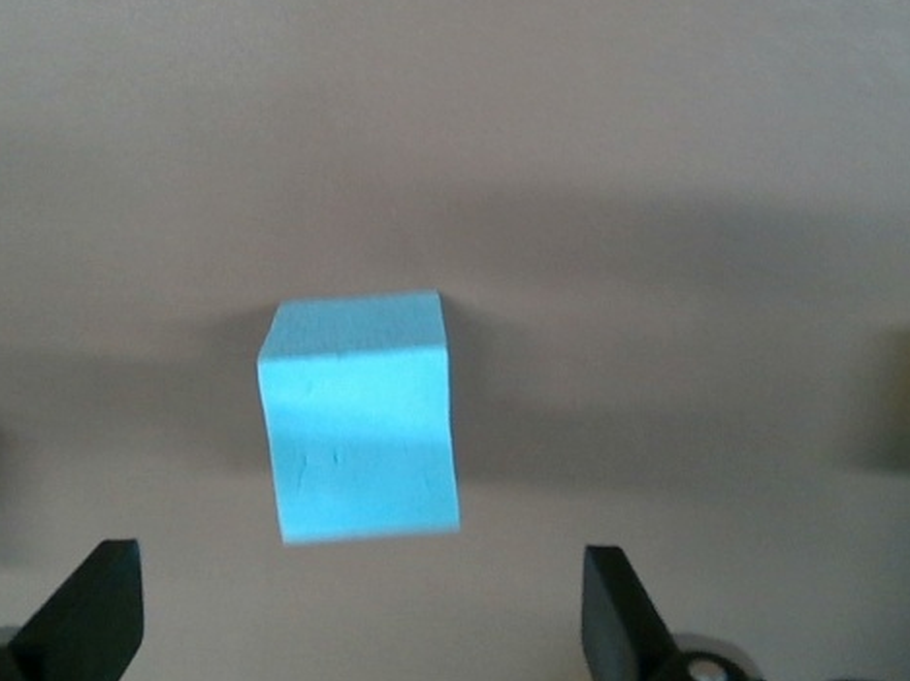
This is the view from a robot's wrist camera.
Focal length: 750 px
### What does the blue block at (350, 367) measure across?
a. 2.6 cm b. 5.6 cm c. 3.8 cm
b. 5.6 cm

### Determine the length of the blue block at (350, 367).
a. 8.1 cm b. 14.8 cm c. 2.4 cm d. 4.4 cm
a. 8.1 cm

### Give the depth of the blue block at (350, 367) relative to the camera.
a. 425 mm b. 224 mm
b. 224 mm

